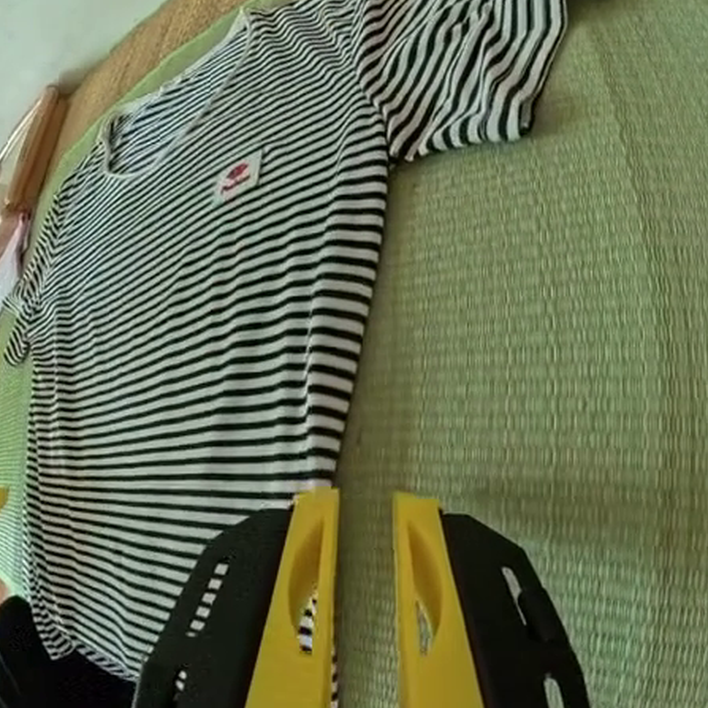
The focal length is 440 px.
1. How far into the scene is point <167, 265>, counting from the camera?
40.6 cm
2. Point <320, 469> is how far from the camera?
23.2 cm
3. How far away from the viewer does point <16, 238> sit?
81.1 cm
4. As seen in the photo, which lies farther from the camera: point <111, 404> or point <616, 220>?
point <111, 404>
